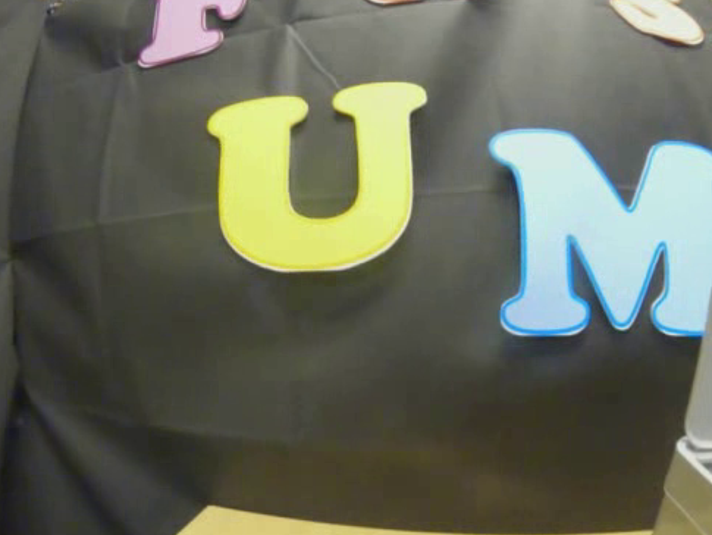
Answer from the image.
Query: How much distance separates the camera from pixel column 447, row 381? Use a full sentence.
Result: Measured from the camera, pixel column 447, row 381 is 63.7cm away.
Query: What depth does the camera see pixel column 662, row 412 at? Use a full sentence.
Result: The distance from the camera to pixel column 662, row 412 is 56.7cm.
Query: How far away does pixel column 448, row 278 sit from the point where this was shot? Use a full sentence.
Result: From where the picture was taken, pixel column 448, row 278 is about 65.0cm away.
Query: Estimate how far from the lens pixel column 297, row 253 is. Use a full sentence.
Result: The z-distance from the camera to pixel column 297, row 253 is 68.3cm.
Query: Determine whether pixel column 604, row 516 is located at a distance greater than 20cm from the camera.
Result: yep
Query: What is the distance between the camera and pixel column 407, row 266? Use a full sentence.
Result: The distance between the camera and pixel column 407, row 266 comes out to 66.3cm.
